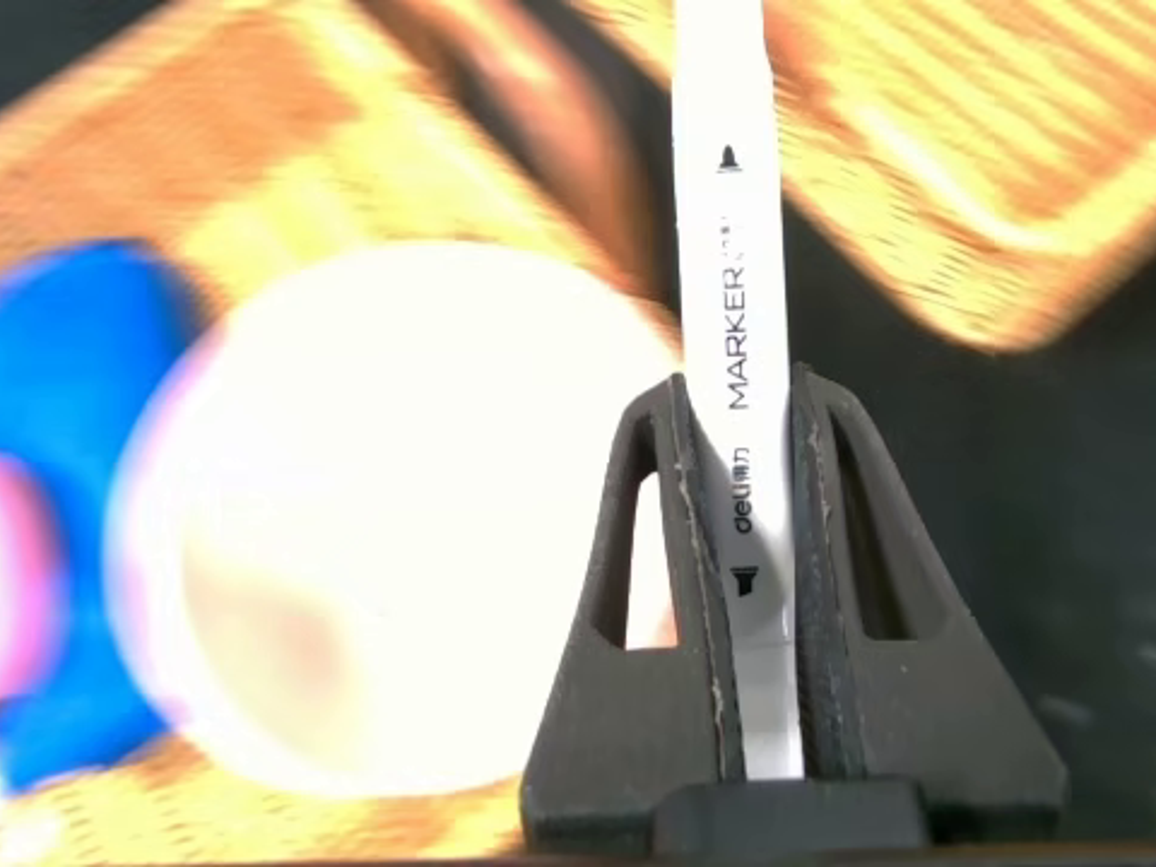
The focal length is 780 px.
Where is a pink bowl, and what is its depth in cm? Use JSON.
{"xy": [398, 531], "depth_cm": 26.4}
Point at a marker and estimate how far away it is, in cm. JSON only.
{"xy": [735, 410], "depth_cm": 10.7}
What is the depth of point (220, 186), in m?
0.329
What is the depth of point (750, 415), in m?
0.107
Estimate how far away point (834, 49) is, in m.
0.337
